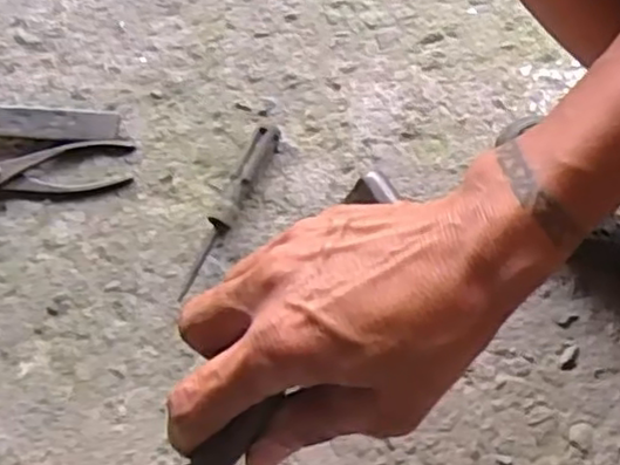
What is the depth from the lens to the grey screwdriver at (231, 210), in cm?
59.5
